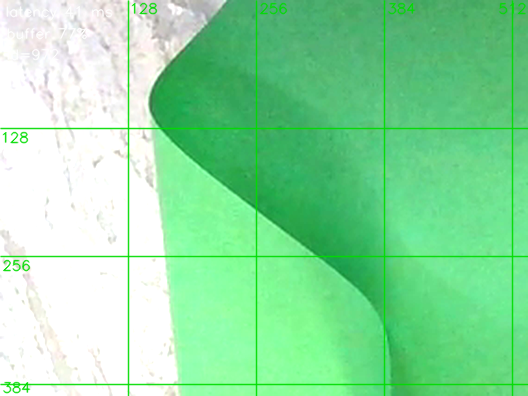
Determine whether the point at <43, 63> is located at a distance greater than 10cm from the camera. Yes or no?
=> Yes
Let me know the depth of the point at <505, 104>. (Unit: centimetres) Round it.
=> 10cm
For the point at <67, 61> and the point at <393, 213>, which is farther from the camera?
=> The point at <67, 61>
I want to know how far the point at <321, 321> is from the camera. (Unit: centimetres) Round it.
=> 11cm
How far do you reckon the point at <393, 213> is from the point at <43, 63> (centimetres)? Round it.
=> 9cm
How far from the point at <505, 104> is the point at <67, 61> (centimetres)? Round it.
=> 9cm
